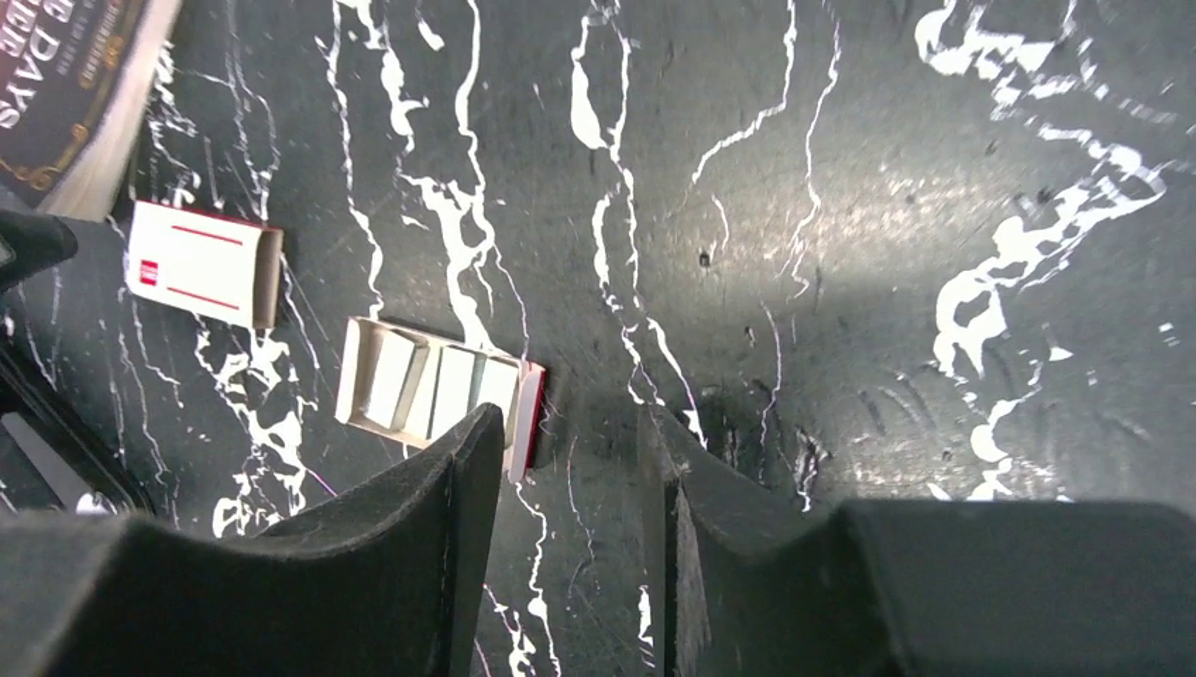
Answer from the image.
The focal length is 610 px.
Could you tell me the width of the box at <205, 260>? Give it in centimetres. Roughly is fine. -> 4 centimetres
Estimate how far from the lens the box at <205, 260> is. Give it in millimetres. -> 237 millimetres
